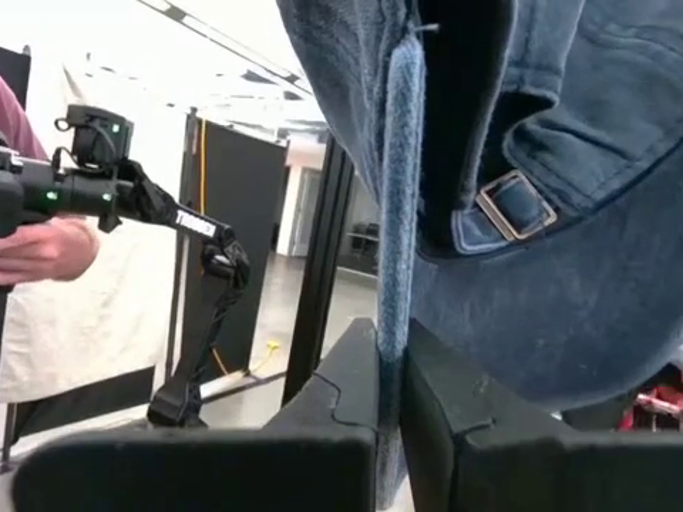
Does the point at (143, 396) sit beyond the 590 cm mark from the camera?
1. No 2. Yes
1. No

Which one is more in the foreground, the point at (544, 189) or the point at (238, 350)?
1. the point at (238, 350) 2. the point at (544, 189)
2. the point at (544, 189)

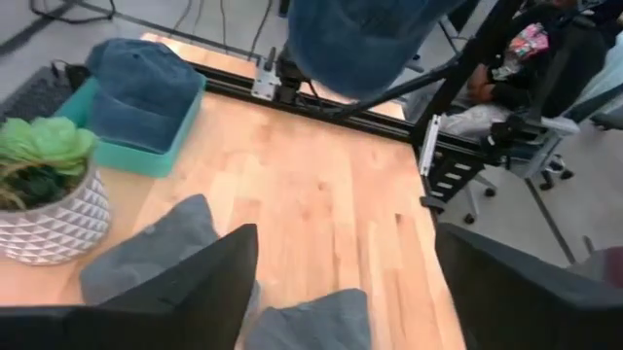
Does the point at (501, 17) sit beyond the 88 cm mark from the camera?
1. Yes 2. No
2. No

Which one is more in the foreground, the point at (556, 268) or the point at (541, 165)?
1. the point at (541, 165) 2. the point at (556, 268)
2. the point at (556, 268)

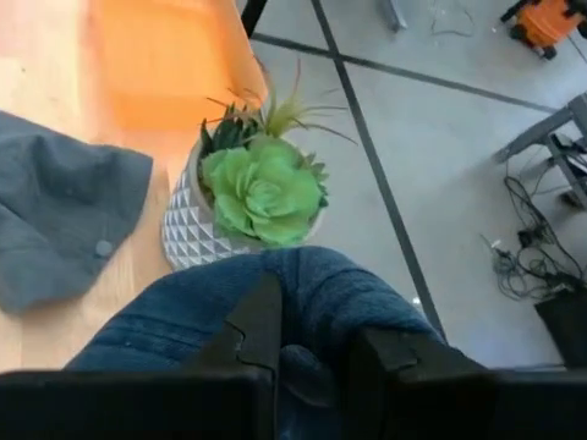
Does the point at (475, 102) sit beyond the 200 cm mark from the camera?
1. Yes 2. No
1. Yes

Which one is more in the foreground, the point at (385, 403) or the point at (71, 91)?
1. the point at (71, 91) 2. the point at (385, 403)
2. the point at (385, 403)

